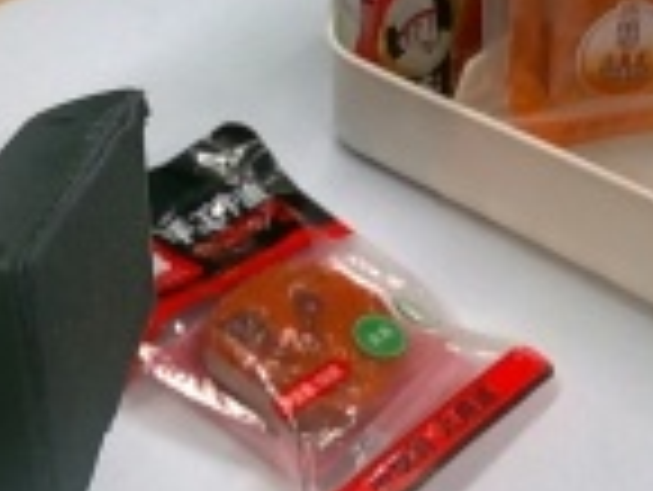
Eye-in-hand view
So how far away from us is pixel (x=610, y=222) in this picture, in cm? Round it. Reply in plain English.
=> 33 cm or so.
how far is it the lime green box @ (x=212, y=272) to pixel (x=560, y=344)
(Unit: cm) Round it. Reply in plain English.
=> I can't see the lime green box here.
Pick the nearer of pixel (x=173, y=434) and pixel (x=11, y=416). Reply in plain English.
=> Pretty sure it's pixel (x=11, y=416).
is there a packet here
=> Yes.
